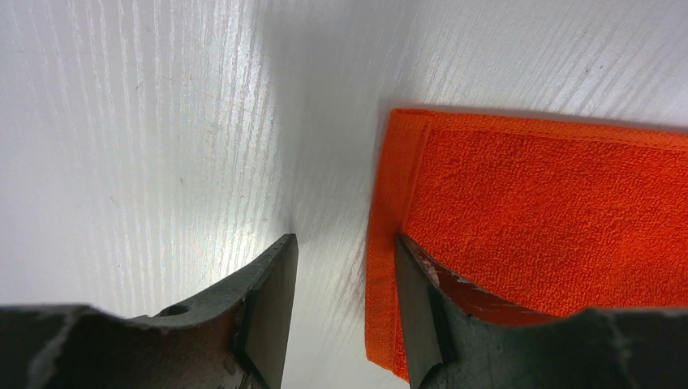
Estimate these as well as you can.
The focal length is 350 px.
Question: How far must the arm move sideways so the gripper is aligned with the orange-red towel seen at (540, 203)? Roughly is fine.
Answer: 0.08 metres right

